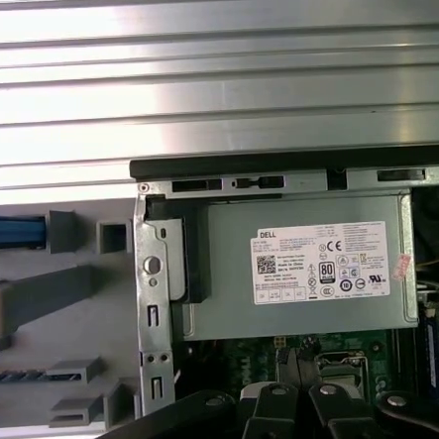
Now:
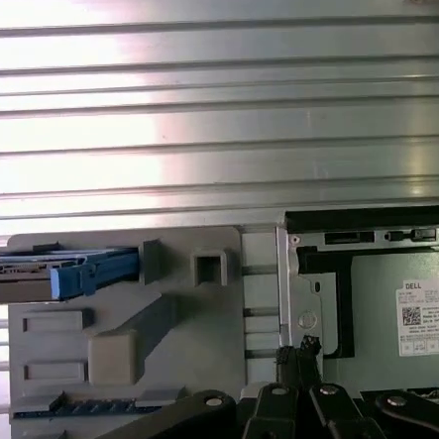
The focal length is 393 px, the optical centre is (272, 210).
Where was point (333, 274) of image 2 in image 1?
[179, 221]
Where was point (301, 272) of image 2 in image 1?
[147, 218]
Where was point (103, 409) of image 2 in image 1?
[15, 378]
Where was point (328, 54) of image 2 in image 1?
[242, 27]
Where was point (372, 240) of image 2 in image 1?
[219, 187]
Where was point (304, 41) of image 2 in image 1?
[218, 14]
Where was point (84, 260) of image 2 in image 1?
out of view
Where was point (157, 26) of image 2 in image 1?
[72, 1]
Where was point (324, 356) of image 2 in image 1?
[170, 301]
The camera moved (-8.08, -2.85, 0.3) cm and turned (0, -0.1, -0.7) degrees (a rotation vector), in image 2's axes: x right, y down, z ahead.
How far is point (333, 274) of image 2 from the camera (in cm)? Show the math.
In image 1: (179, 221)
Lens distortion: small
Without the rotation = (179, 221) rotated by (0, 0.1, 0.7) degrees = (180, 220)
Disparity in x = 180 - 333 = -153 px
Pixels from centre = 180 - 272 = -92 px
Depth = (focal length · move right - pixels from centre · move ahead) / disparity = (393 · (-8.08) - (-92) · 0.3) / (-153) = (-3175.44 - (-27.6)) / (-153) = -3147.84 / (-153) = 20.6 cm
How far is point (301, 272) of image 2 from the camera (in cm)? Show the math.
In image 1: (147, 218)
Lens distortion: small
Without the rotation = (147, 218) rotated by (0, 0.1, 0.7) degrees = (148, 216)
Disparity in x = 148 - 301 = -153 px
Pixels from centre = 148 - 272 = -124 px
Depth = (focal length · move right - pixels from centre · move ahead) / disparity = (393 · (-8.08) - (-124) · 0.3) / (-153) = (-3175.44 - (-37.2)) / (-153) = -3138.24 / (-153) = 20.5 cm
